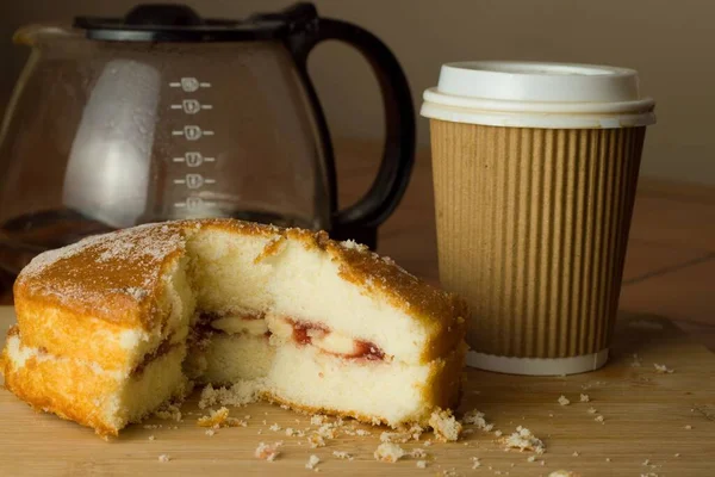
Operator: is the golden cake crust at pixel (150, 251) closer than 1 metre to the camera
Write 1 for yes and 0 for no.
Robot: 1
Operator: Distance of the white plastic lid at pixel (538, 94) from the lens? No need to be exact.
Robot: 0.59 metres
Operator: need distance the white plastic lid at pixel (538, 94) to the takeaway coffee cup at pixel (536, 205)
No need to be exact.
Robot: 0.04 metres
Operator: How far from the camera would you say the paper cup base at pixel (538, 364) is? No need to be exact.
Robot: 0.62 metres
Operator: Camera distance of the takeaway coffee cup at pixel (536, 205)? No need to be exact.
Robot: 0.60 metres
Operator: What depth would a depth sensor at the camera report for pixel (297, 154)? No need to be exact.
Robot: 0.69 metres
